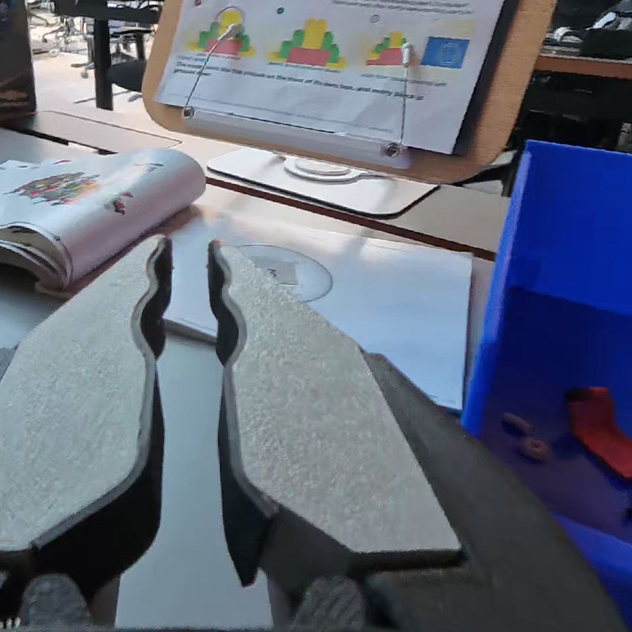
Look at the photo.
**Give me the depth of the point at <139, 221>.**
The camera depth at the point at <139, 221> is 393 mm.

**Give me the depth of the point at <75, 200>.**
The camera depth at the point at <75, 200> is 367 mm.

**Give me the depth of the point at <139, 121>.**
The camera depth at the point at <139, 121> is 749 mm.

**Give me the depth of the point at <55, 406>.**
The camera depth at the point at <55, 406> is 77 mm.

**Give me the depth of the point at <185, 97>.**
The camera depth at the point at <185, 97> is 508 mm.

